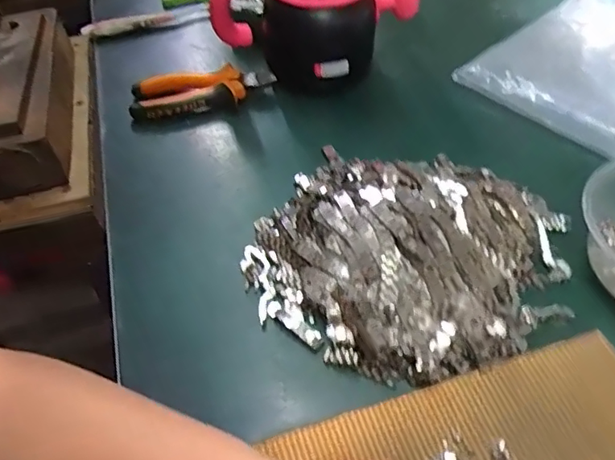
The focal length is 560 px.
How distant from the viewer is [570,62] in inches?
23.84

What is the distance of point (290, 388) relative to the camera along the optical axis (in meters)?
0.389

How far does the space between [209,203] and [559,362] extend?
0.312 metres

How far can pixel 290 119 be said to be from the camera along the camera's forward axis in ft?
1.909

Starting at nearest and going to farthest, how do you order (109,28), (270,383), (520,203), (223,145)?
(270,383) → (520,203) → (223,145) → (109,28)

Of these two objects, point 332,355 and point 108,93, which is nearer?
point 332,355

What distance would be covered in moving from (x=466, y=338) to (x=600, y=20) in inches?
17.68

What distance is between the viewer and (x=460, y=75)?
0.594m

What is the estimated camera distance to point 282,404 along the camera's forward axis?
38.0cm

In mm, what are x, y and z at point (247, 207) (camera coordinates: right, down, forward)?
(-54, -21, 503)

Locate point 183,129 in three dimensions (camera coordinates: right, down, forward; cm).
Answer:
(-12.7, -10.3, 57.6)

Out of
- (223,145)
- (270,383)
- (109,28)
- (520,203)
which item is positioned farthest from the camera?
(109,28)

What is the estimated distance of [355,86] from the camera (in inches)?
24.58

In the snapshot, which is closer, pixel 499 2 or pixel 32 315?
pixel 32 315

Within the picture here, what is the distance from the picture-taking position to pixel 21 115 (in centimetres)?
48.5

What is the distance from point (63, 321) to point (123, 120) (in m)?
0.230

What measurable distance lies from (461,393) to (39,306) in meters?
0.444

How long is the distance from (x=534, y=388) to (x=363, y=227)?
161 mm

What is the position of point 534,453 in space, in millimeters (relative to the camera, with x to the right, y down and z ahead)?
(147, 144, 361)

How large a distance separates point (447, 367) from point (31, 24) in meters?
0.534

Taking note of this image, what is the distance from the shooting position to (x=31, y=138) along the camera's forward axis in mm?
484

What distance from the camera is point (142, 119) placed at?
1.874ft

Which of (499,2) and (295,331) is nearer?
(295,331)
